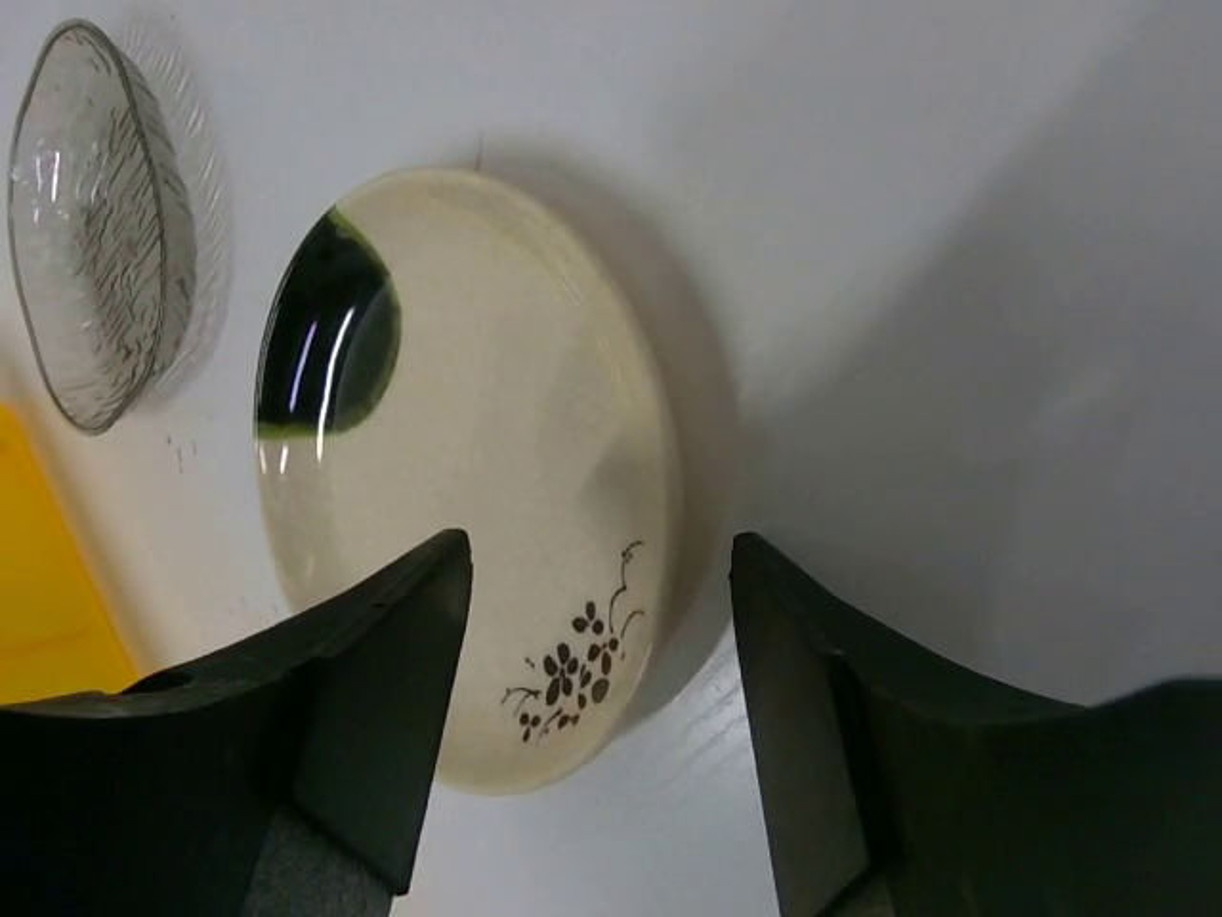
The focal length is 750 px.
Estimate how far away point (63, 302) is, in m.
0.330
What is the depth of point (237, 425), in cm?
26.7
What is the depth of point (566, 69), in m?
0.165
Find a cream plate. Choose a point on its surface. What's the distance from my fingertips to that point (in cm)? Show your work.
Where the fingertips would meet: pixel (598, 549), depth ≈ 14.9 cm
Cream plate: pixel (461, 377), depth ≈ 19.2 cm
Forward = object depth - fingertip depth = 19.2 - 14.9 = 4.3 cm
Right of the fingertips ≈ -3.7 cm
Down from the fingertips ≈ -3.8 cm
Total distance = √(forward² + right² + down²) = √(4.3² + (-3.7)² + (-3.8)²) = 6.8 cm
